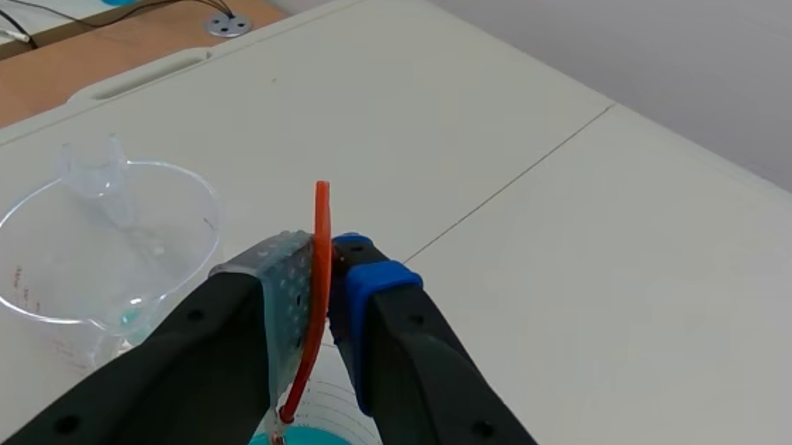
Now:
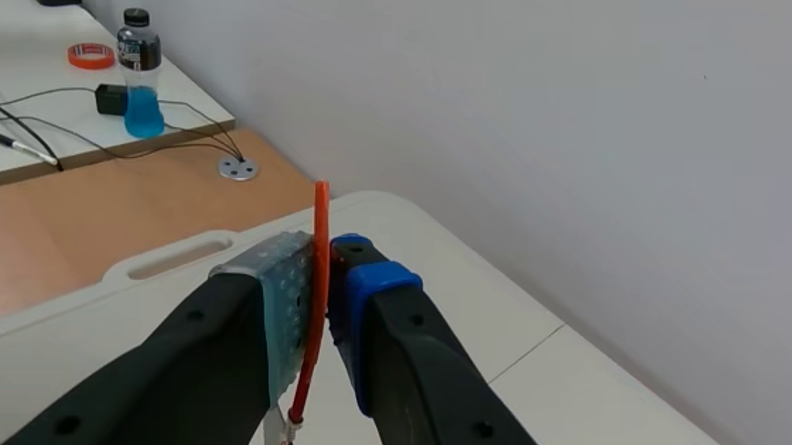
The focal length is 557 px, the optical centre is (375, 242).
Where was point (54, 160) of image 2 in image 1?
[25, 37]
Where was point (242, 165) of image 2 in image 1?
[232, 22]
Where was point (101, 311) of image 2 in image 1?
[63, 134]
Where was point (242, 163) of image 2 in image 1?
[232, 19]
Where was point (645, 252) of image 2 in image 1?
[708, 14]
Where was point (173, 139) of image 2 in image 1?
[152, 0]
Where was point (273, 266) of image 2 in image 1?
on the gripper
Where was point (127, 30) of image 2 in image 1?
out of view
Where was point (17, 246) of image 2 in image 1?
out of view
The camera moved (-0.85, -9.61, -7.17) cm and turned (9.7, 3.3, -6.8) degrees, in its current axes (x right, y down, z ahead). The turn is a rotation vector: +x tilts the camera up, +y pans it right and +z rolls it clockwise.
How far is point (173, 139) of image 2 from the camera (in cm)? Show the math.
In image 1: (152, 0)
Lens distortion: small
Without the rotation = (152, 0) rotated by (-9.7, -3.3, 6.8) degrees = (153, 76)
Disparity in y = 76 - 139 = -63 px
Pixels from centre = 76 - 242 = -166 px
Depth = (focal length * move down - pixels from centre * move ahead) / disparity = (557 * (-9.61) - (-166) * (-7.17)) / (-63) = (-5352.77 - 1190.22) / (-63) = -6542.99 / (-63) = 103.9 cm
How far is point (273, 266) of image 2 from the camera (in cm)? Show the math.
In image 1: it moves with the camera, so can't triangulate
Estimated depth ~ 10.5 cm
